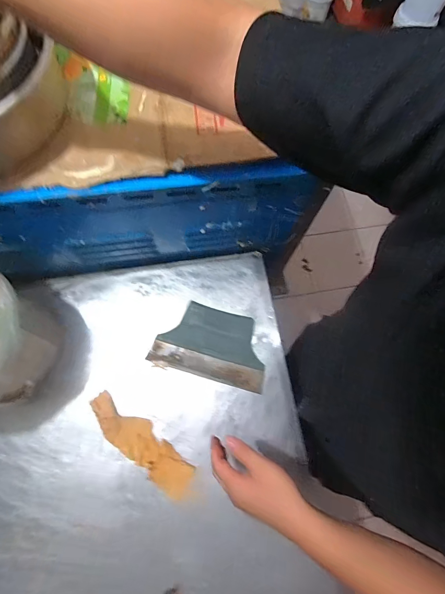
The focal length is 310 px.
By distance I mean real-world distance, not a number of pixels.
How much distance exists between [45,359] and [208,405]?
0.270 meters

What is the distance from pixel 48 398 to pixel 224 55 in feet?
1.824

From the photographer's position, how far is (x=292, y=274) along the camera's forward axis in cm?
151.7

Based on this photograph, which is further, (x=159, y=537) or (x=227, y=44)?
(x=159, y=537)

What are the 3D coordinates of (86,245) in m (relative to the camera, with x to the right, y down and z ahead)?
(-0.225, -0.088, 0.512)

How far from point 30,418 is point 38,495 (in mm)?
113

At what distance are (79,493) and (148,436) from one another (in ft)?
0.412

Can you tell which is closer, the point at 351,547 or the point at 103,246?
the point at 351,547

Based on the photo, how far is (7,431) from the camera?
516 mm

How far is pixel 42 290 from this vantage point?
598 mm

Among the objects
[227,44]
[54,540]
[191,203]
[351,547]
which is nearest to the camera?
[227,44]

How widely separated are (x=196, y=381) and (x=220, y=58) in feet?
1.531

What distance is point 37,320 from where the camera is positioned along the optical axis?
0.554 m

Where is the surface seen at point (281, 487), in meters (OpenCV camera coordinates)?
(0.069, 0.215, 0.361)

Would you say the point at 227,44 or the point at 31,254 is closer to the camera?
the point at 227,44

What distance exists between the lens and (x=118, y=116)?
420 millimetres

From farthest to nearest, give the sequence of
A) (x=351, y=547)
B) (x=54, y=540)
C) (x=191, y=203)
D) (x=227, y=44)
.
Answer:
(x=54, y=540) > (x=191, y=203) > (x=351, y=547) > (x=227, y=44)

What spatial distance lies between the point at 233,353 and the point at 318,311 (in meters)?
0.936

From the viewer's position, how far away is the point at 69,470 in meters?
0.508

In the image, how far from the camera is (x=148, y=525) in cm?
48.8

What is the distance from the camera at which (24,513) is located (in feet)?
1.625

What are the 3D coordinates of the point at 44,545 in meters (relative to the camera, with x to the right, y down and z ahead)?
(-0.261, 0.363, 0.487)

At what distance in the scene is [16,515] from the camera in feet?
1.624
